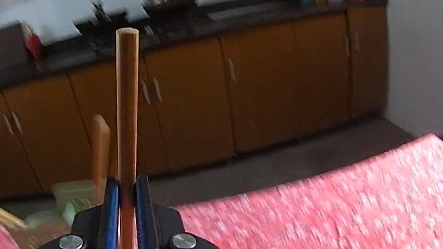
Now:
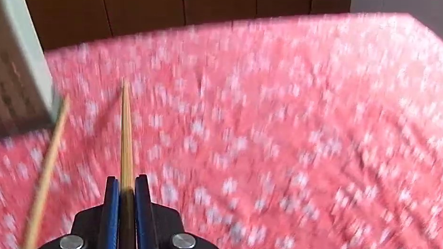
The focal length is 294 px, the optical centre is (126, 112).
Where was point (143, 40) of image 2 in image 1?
[205, 208]
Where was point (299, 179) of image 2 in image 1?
out of view
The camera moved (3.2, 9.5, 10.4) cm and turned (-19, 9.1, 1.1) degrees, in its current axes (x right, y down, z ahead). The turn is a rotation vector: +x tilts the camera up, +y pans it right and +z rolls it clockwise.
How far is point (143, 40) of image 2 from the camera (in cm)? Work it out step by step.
In image 1: (205, 208)
Lens distortion: too large to triangulate
Estimated depth ≈ 38.7 cm
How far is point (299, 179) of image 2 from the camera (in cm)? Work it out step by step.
In image 1: out of view, so can't triangulate
Estimated depth ≈ 18.9 cm
